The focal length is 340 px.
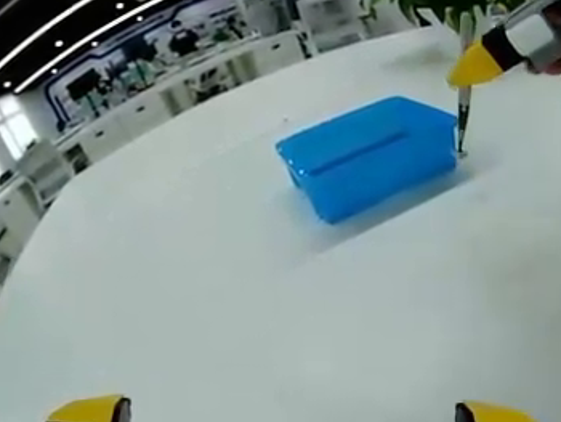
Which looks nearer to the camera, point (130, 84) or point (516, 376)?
point (516, 376)

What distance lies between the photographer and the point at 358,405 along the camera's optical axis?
0.166 metres

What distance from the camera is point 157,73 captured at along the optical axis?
15.251ft

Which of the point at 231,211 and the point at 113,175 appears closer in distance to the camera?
the point at 231,211

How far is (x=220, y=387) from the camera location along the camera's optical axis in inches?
8.14

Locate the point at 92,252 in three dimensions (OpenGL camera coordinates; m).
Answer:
(-0.290, -0.058, -0.460)

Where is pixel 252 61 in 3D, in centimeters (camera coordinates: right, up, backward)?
(-24.0, 123.6, -260.5)

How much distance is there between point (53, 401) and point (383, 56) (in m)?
0.955

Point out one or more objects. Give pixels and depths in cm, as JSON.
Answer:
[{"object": "table", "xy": [247, 305], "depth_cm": 26.3}]

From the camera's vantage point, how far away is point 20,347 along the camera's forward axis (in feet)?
1.089

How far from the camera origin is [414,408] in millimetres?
152

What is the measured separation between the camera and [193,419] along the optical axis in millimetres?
191

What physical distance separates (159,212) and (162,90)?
2.466 m

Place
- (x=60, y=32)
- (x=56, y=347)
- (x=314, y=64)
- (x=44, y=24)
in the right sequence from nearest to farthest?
(x=56, y=347)
(x=314, y=64)
(x=44, y=24)
(x=60, y=32)

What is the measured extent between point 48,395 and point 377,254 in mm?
349

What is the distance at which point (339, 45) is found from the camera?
256.7 cm

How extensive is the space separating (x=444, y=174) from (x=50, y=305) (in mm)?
525

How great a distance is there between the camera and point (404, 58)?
0.740m
